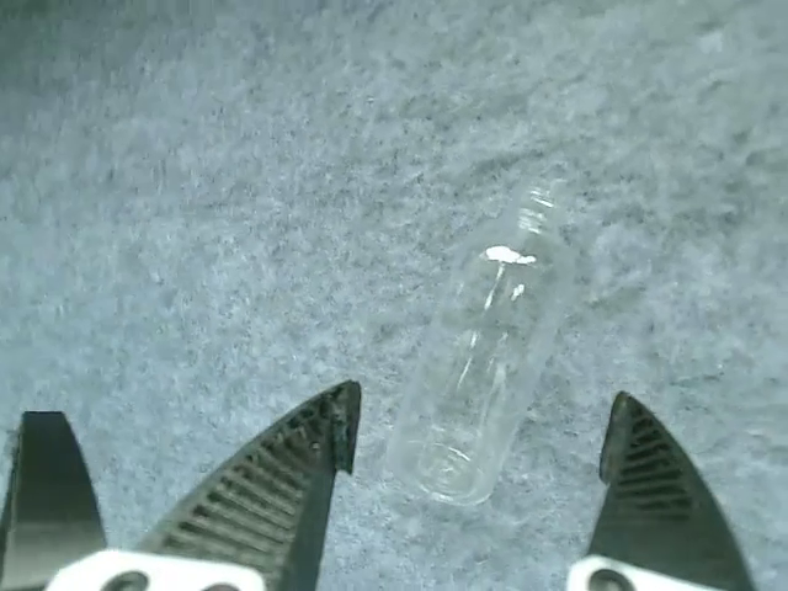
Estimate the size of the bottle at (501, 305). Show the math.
Real span ≈ 13.0 cm
Opposite edges: (432, 498), (543, 191)
Apparent span = √((543 − 432)² + (498 − 191)²) = 326 px
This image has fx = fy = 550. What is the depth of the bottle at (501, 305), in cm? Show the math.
Distance from the camera = focal length × real span / apparent span = 550 × 13.0 / 326 = 21.9 cm
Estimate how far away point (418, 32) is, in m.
0.229
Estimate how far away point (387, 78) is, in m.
0.236
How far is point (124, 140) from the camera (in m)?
0.315
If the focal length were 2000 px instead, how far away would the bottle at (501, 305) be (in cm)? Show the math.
Distance from the camera = focal length × real span / apparent span = 2000 × 13.0 / 326 = 79.8 cm
